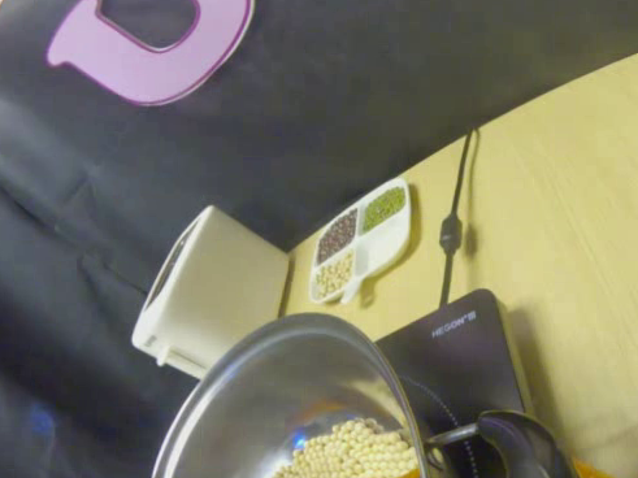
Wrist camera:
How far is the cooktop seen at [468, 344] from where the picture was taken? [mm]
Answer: 237
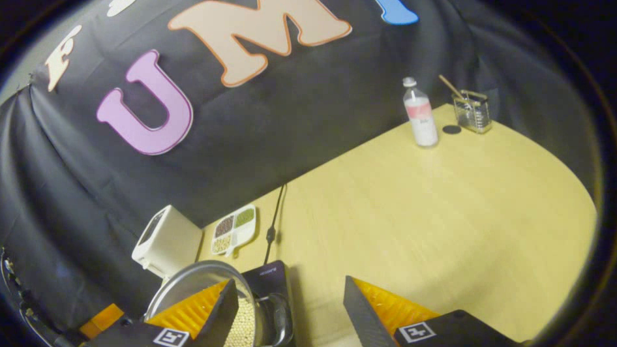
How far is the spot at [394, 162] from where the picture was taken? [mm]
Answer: 481
